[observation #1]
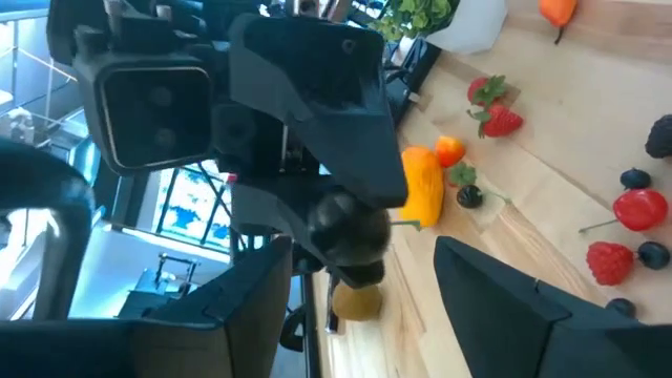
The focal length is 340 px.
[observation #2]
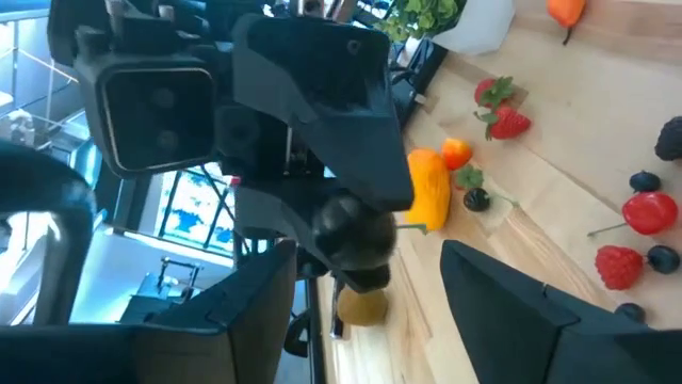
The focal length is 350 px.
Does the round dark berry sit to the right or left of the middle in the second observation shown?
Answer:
right
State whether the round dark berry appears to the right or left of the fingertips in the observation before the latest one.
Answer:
right
